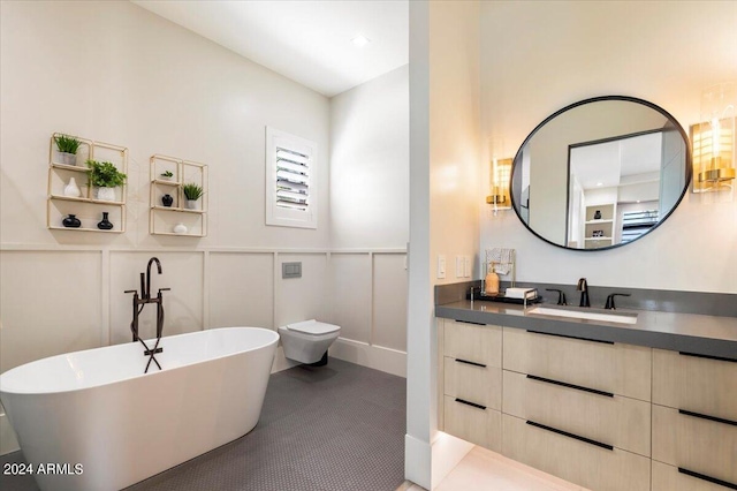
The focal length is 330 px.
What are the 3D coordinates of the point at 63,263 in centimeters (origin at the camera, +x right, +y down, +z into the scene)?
(-206, 12, 223)

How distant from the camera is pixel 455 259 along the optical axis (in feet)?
6.63

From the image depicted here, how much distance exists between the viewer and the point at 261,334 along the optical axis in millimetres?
2727

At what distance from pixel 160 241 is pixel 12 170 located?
0.94 m

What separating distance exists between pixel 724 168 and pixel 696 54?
60cm

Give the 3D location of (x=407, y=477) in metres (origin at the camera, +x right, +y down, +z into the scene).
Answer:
(0.21, 1.28, 1.81)

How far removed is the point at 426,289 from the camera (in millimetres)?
1810

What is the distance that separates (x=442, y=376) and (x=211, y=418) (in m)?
1.43

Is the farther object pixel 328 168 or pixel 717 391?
pixel 328 168

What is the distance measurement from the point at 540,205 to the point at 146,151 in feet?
9.68

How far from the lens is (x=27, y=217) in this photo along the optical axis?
6.86ft

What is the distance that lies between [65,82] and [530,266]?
11.0 feet

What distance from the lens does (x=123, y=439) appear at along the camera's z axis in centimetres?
168

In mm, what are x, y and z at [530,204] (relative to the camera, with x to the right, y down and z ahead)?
(1038, -262, 2113)

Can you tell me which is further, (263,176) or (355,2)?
(263,176)

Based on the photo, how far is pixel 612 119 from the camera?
1.85 meters

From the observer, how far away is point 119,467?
66.2 inches

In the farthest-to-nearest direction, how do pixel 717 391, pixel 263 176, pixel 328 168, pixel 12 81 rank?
pixel 328 168, pixel 263 176, pixel 12 81, pixel 717 391

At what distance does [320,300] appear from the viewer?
3912 millimetres

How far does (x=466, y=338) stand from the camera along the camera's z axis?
5.69 feet

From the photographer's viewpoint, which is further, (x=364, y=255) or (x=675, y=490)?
(x=364, y=255)

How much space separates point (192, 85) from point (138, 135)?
673 mm

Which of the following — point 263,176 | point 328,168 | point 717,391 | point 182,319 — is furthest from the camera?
point 328,168
